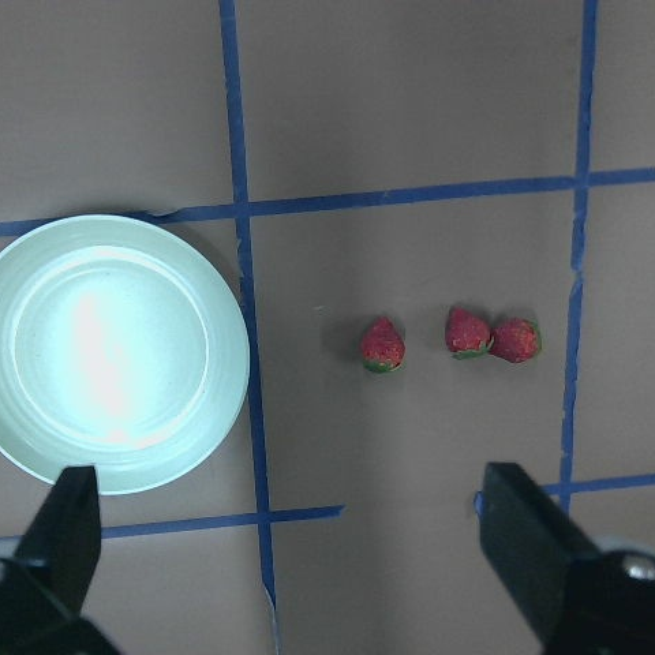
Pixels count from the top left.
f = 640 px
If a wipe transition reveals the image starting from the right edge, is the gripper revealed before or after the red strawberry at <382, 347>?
after
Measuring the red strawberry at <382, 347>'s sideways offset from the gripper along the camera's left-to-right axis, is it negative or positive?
positive
